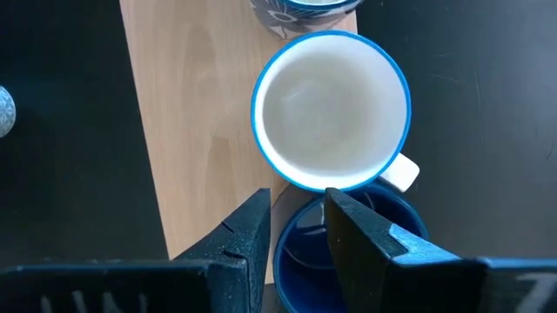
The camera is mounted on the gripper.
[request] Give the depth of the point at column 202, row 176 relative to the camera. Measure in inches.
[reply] The camera is 10.1 inches from the point at column 202, row 176.
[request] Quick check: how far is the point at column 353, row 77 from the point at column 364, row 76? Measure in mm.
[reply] ~6 millimetres
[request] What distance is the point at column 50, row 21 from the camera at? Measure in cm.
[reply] Maybe 27.9 centimetres.
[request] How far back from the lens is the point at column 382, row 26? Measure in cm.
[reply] Its depth is about 29.8 centimetres.
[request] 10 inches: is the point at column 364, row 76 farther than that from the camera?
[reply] No
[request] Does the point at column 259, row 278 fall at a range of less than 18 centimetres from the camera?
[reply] Yes
